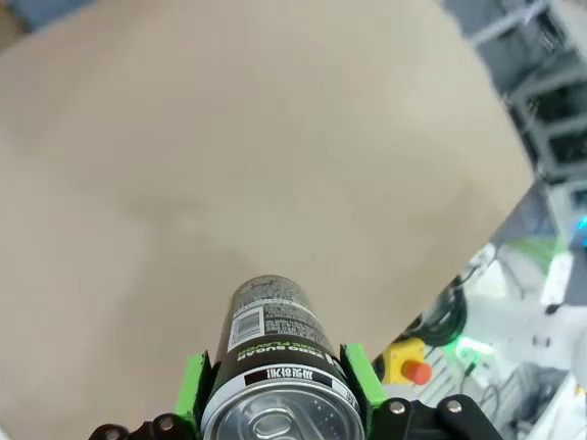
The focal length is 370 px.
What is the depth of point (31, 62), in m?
0.338
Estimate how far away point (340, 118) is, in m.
0.451
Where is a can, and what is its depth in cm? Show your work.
Position in the image: (282, 426)
Opposite edges: (214, 382), (345, 382)
Size in pixels = 345 − 214 = 131 px
Physical size ≈ 4.1 cm
Distance from the camera = focal length × physical size / size in pixels = 370 × 4.1 / 131 = 11.6 cm
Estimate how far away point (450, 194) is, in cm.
50.6
